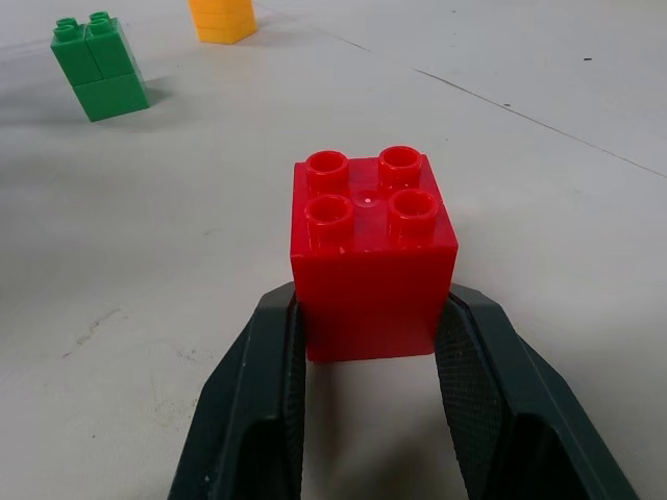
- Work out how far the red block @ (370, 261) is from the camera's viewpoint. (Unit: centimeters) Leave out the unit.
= 7.6
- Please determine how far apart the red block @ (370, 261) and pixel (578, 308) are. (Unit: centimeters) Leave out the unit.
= 6.4
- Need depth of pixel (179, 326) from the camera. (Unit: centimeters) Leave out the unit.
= 11.2
